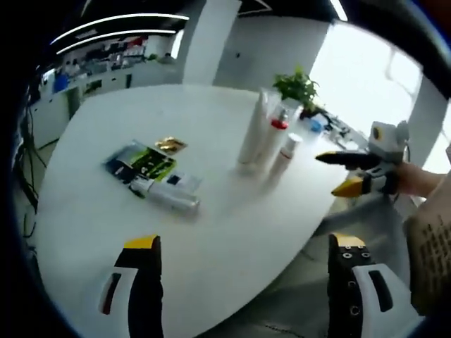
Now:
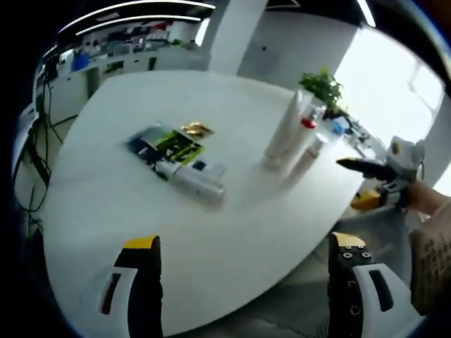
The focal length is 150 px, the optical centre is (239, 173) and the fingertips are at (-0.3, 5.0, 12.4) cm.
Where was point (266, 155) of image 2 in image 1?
[239, 161]
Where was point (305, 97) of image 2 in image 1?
[272, 97]
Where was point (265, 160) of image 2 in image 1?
[239, 166]
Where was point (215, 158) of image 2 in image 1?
[189, 170]
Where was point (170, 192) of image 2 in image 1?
[147, 208]
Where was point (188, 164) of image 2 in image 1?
[163, 179]
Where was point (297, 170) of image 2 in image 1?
[273, 173]
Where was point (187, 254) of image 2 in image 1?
[168, 269]
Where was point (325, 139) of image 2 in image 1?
[298, 138]
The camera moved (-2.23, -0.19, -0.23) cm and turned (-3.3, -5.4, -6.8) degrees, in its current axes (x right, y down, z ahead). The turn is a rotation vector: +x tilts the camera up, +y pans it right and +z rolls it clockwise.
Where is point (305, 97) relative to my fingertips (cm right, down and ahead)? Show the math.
Match in image 1: (272, 97)
Lens distortion: too large to triangulate
Depth ≈ 22.3 cm
Right of the camera ≈ 11.7 cm
Down from the camera ≈ -13.5 cm
Offset = (right, down, depth) - fingertips = (11.7, -13.5, 22.3) - (-0.3, 5.0, 12.4) = (12.0, -18.5, 9.9) cm
Would the fingertips close on that exact spot? no
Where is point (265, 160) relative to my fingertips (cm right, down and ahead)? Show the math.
Match in image 1: (239, 166)
Lens distortion: small
With the camera's turn undone = (239, 166) rotated by (3.3, 5.4, 6.8) degrees = (255, 158)
Parallax in x = 255 - 265 = -10 px
Pixels from centre = 255 - 239 = 16 px
Depth = (focal length · move right - pixels from centre · move ahead) / parallax = (150 · (-2.23) - 16 · (-0.23)) / (-10) = (-334.5 - (-3.68)) / (-10) = -330.82 / (-10) = 33.1 cm
Right of the camera = (x - centre x) · depth / focal length = (265 - 239) · 33.1 / 150 = 5.7 cm
Down from the camera = (y - centre y) · depth / focal length = (160 - 173) · 33.1 / 150 = -2.9 cm
Offset = (right, down, depth) - fingertips = (5.7, -2.9, 33.1) - (-0.3, 5.0, 12.4) = (6.0, -7.9, 20.7) cm
Would the fingertips close on that exact spot? no
